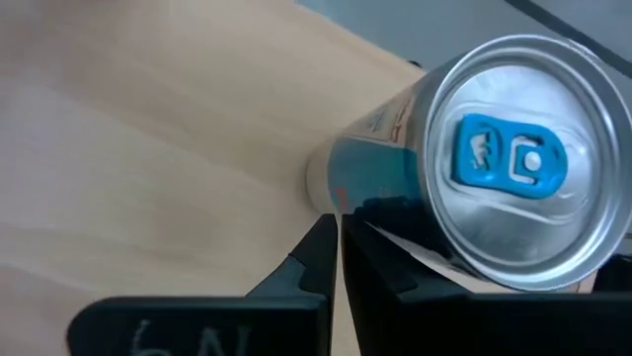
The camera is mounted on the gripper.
Give me the depth of pixel (x=246, y=41). [millimetres]
Answer:
188
Roughly how far is pixel (x=100, y=67) from pixel (x=35, y=201) in the actual scene (millimetres)?
Answer:
77
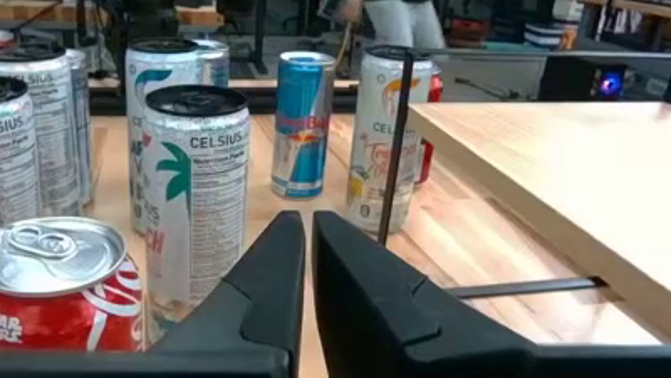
Give me the depth of pixel (x=378, y=362). [millimetres]
Answer:
68
Roughly how far is pixel (x=378, y=362) from pixel (x=609, y=330) in the actual scene (millimetres)?
Answer:
358
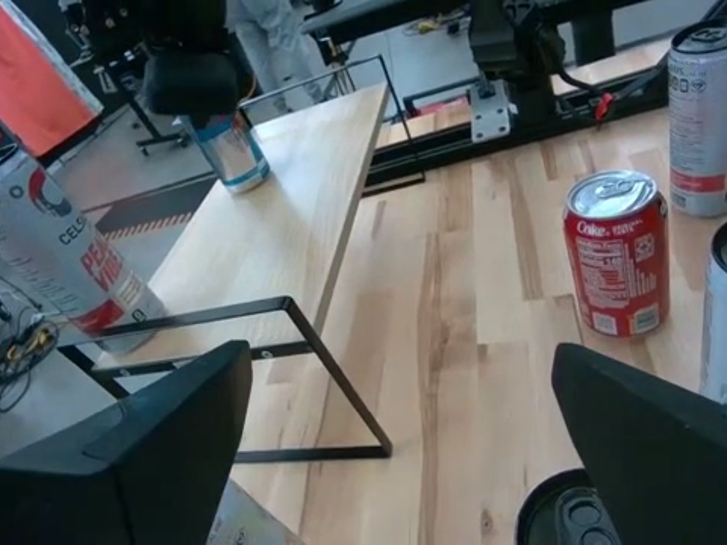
Give me the depth of pixel (x=609, y=303). [millimetres]
Answer:
361
Roughly how far is pixel (x=620, y=465) from pixel (x=426, y=79) in the actual scene (millimetres)?
Answer:
3197
